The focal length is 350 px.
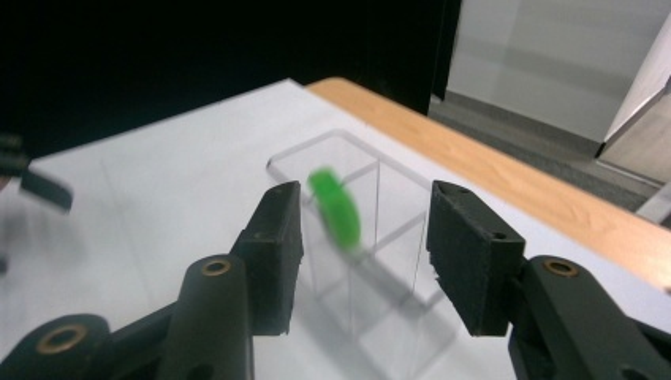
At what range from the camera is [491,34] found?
1628 millimetres

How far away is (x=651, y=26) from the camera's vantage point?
1.19m

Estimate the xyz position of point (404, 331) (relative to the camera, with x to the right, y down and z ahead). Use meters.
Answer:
(0.033, 0.068, 0.165)

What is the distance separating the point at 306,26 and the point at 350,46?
21.8 cm

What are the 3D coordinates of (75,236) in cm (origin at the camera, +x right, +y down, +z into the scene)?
(-24.3, 4.4, 31.9)

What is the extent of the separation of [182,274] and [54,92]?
0.80 meters

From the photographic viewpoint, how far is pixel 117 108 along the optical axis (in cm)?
89.9

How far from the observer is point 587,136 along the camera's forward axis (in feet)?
4.87

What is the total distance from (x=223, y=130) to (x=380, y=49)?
1.11 m

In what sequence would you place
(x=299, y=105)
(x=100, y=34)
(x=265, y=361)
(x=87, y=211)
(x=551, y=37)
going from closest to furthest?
(x=265, y=361) < (x=87, y=211) < (x=299, y=105) < (x=100, y=34) < (x=551, y=37)

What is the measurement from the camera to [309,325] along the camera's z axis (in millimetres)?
239

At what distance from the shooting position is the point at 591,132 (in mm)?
1465

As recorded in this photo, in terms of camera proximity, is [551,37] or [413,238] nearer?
[413,238]

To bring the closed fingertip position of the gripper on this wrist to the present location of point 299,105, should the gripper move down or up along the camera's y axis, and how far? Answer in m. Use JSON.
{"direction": "up", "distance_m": 0.129}

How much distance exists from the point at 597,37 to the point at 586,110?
0.29 meters

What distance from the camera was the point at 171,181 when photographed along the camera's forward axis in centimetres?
37.7

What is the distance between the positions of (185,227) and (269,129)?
0.601 ft

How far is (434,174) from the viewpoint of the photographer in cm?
36.6

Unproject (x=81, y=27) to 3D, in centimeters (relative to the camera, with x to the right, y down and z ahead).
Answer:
(-57.6, -36.8, 77.6)

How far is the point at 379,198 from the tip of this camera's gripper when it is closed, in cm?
11.7

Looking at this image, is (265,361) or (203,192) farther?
(203,192)

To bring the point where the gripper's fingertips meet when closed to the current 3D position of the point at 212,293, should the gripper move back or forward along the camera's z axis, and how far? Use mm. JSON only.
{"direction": "back", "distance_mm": 52}

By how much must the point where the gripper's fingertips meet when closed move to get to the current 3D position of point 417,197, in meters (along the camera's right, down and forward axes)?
(0.039, -0.002, 0.089)

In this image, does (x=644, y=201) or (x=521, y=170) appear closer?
(x=521, y=170)

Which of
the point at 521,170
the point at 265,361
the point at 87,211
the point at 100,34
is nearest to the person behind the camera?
the point at 265,361

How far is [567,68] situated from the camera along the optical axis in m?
1.44

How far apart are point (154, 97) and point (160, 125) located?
56.2 cm
